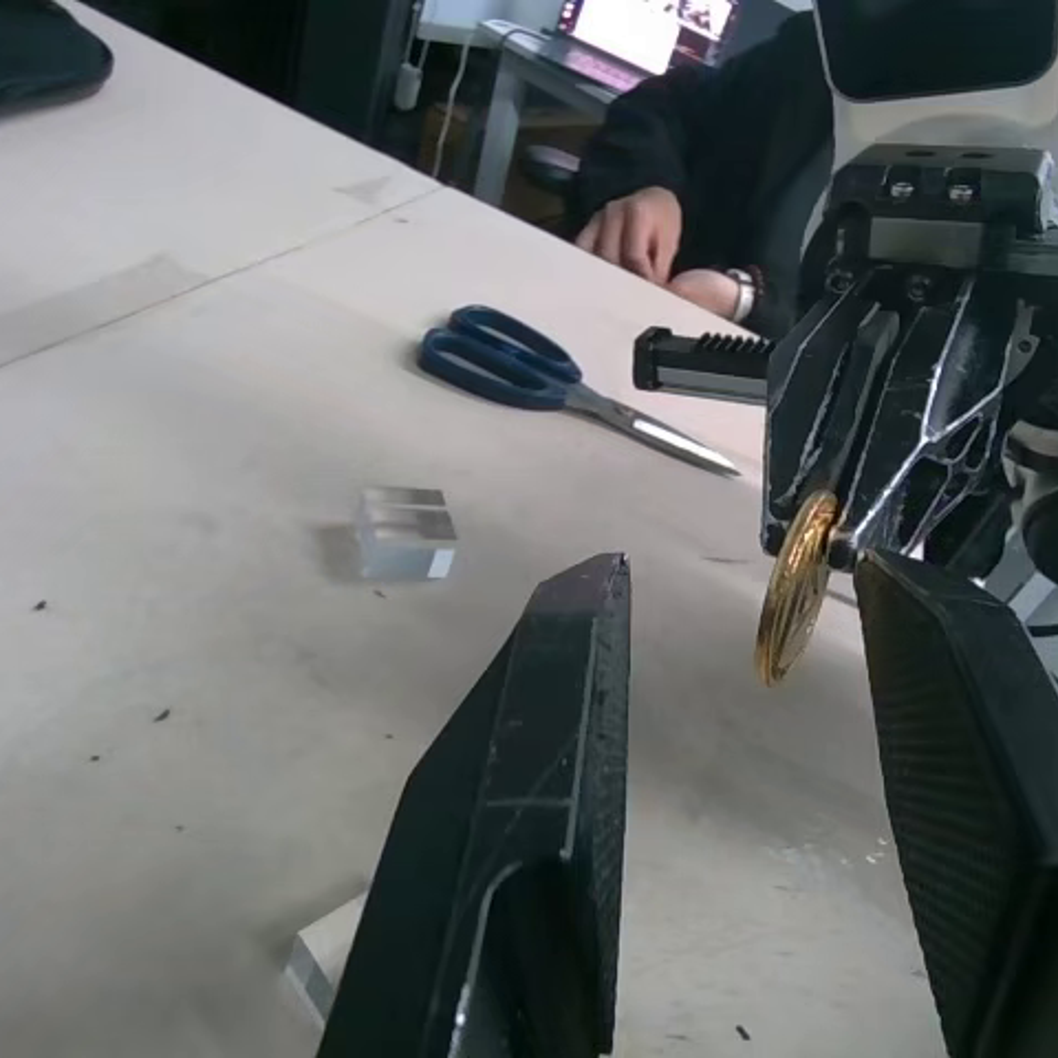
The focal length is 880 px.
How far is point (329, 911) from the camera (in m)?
0.210
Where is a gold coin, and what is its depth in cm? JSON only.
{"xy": [792, 600], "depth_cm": 10.4}
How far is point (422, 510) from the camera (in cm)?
31.6
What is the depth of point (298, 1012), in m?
0.191
